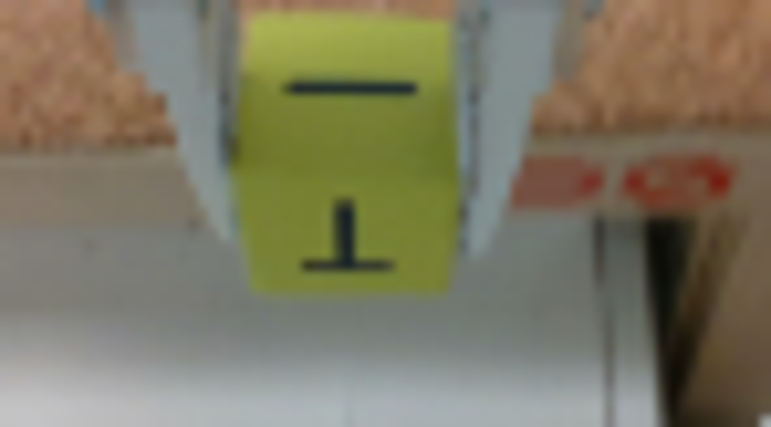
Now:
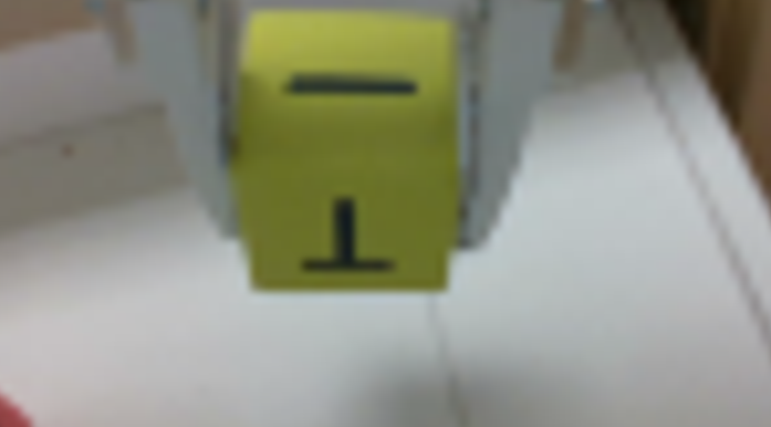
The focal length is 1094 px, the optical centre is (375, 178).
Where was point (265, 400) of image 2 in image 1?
out of view
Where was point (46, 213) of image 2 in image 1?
[61, 305]
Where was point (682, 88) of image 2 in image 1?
[630, 349]
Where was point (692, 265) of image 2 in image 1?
out of view
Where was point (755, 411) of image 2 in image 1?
out of view
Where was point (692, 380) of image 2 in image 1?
out of view
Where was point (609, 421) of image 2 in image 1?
out of view
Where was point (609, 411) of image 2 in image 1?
out of view
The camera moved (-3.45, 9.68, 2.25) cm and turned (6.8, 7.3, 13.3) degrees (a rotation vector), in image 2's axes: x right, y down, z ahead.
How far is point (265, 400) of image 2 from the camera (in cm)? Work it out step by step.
Match in image 1: out of view, so can't triangulate
Depth ≈ 26.3 cm
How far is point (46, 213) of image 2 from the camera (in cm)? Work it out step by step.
Match in image 1: (61, 305)
Lens distortion: small
With the camera's turn undone = (61, 305) rotated by (-6.8, -7.3, -13.3) degrees = (-49, 538)
Parallax in y = 538 - 213 = 325 px
Pixels from centre = 538 - 178 = 360 px
Depth = (focal length * move down - pixels from centre * move ahead) / parallax = (1094 * 9.68 - 360 * 2.25) / 325 = (10589.92 - 810) / 325 = 9779.92 / 325 = 30.1 cm
